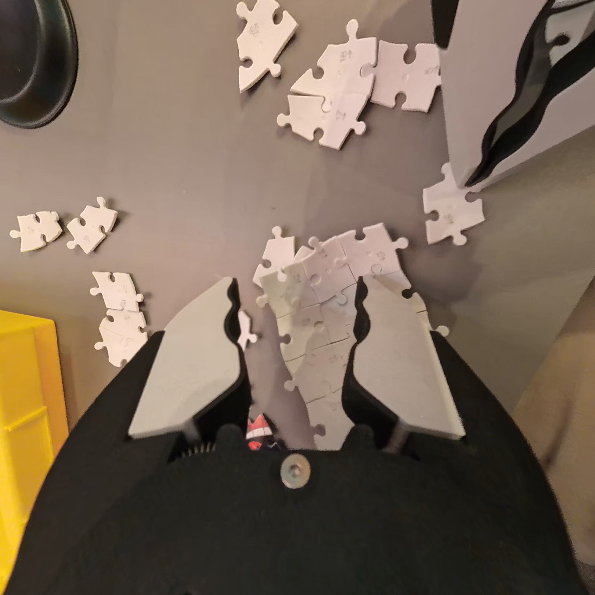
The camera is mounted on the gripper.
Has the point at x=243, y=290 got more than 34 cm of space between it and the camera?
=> No.
